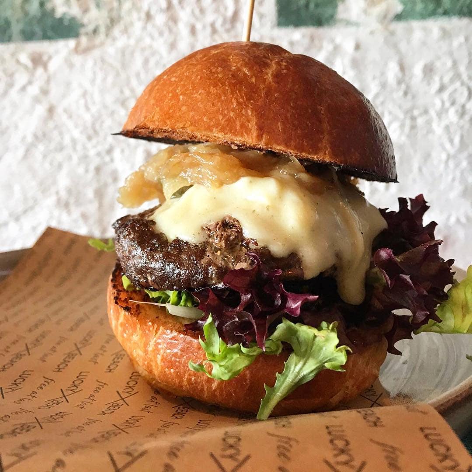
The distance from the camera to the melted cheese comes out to 300 mm.
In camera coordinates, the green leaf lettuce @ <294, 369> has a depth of 293 mm.
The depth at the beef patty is 306 mm.
